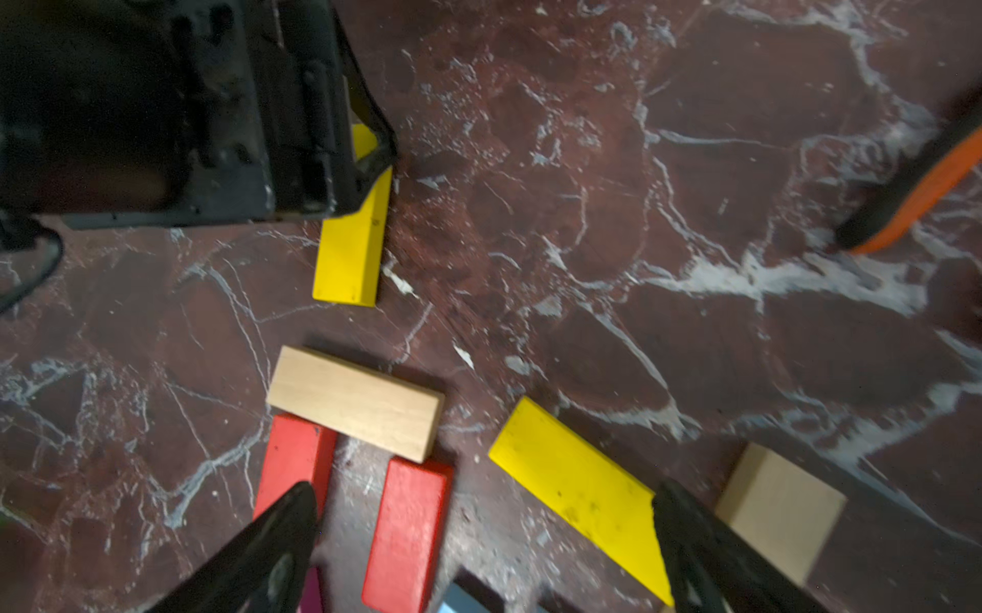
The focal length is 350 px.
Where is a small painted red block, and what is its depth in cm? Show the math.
Pixel: (417, 484)
Edges: (375, 531), (439, 543)
Apparent size = √((439 − 375)² + (543 − 531)²) = 65 px
Physical size ≈ 3.1 cm
Distance = focal length × physical size / apparent size = 350 × 3.1 / 65 = 16.7 cm
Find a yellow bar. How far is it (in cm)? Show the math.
Pixel: (540, 452)
Edges: (576, 527), (623, 469)
Apparent size = √((623 − 576)² + (527 − 469)²) = 75 px
Physical size ≈ 3.1 cm
Distance = focal length × physical size / apparent size = 350 × 3.1 / 75 = 14.5 cm
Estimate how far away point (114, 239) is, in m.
0.230
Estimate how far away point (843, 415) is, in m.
0.148
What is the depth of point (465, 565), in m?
0.167
